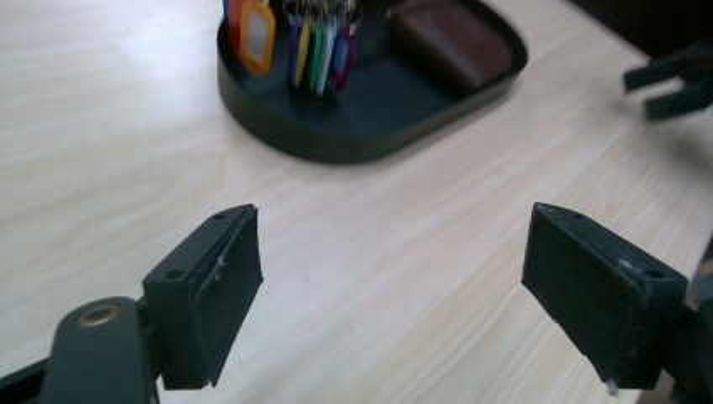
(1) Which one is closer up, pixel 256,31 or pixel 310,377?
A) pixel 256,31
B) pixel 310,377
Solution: B) pixel 310,377
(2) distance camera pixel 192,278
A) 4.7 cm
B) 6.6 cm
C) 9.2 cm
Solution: B) 6.6 cm
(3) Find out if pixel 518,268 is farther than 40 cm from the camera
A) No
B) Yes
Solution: A) No
